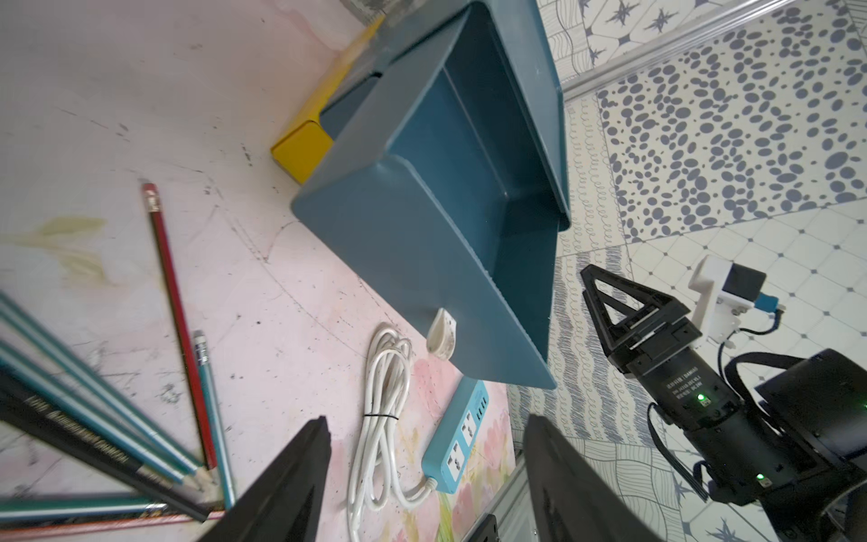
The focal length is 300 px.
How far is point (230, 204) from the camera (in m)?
0.257
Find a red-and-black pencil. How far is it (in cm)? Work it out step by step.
Location: (151, 196)
Endpoints: (148, 183), (214, 466)
Span in pixels = √((214 − 148)² + (466 − 183)²) = 291 px
Real span ≈ 19.2 cm
Distance from the camera = focal length × real span / span in pixels = 300 × 19.2 / 291 = 19.8 cm
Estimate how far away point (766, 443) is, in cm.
24.7
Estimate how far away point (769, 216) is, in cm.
48.9
